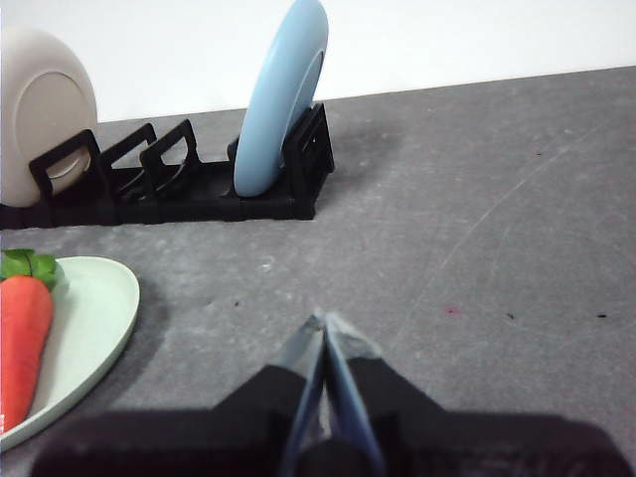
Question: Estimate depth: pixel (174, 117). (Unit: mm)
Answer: about 833 mm

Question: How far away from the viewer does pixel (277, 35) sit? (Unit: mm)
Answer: about 357 mm

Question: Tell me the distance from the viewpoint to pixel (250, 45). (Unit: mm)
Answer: about 753 mm

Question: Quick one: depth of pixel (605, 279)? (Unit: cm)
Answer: about 29.9 cm

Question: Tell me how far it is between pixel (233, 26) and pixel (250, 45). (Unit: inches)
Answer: about 1.6 in

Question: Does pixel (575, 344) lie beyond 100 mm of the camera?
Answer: yes

